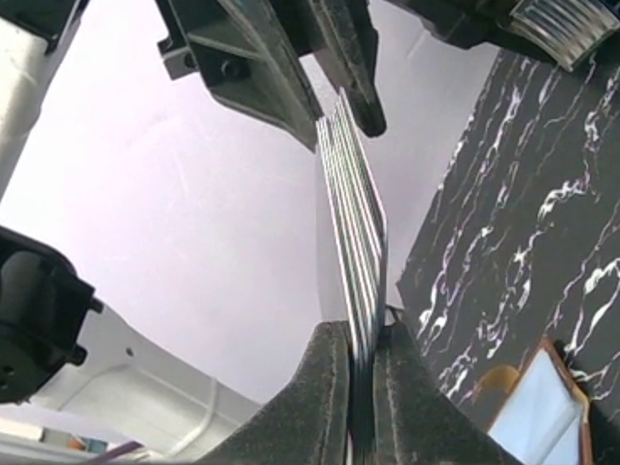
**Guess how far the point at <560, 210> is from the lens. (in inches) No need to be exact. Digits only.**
22

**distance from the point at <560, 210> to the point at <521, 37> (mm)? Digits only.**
148

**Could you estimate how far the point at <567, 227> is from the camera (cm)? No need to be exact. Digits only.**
54

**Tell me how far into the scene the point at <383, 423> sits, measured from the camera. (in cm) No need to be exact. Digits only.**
9

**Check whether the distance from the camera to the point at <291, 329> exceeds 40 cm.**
Yes.

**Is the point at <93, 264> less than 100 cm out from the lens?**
Yes.

